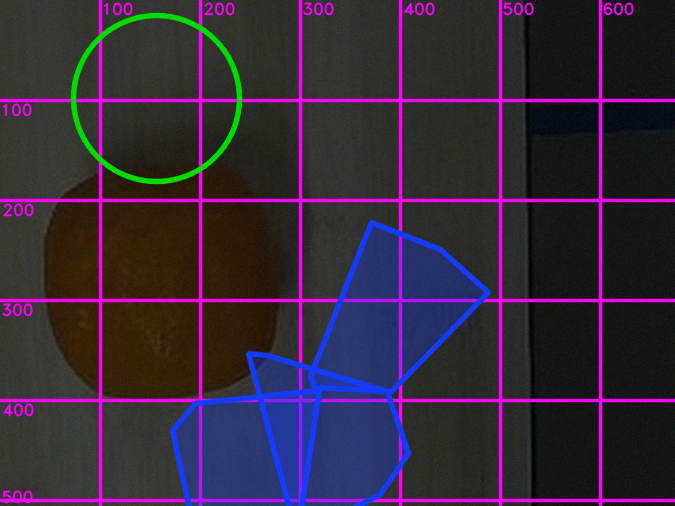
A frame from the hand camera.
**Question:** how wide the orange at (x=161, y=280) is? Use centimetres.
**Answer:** 7.0

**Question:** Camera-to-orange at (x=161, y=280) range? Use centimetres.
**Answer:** 36.4

